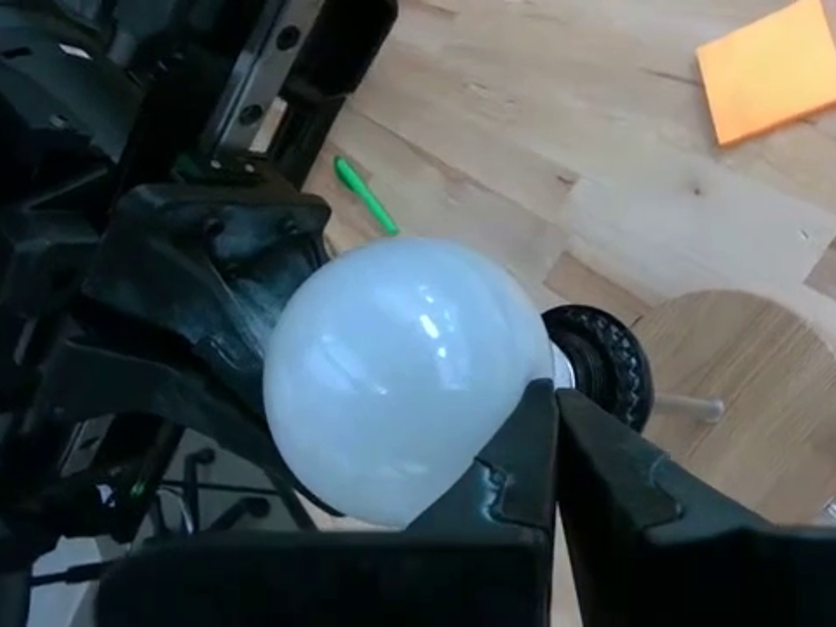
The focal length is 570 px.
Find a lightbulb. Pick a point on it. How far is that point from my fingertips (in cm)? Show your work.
Where the fingertips would meet: at (555, 412), depth ≈ 10.9 cm
Lightbulb: at (410, 347), depth ≈ 11.3 cm
Ahead = object depth - fingertip depth = 11.3 - 10.9 = 0.4 cm
Right of the fingertips ≈ -2.9 cm
Down from the fingertips ≈ -1.2 cm
Total distance = √(ahead² + right² + down²) = √(0.4² + (-2.9)² + (-1.2)²) = 3.2 cm
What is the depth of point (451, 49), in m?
0.550
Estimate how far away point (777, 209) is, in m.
0.346
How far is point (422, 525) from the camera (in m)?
0.059
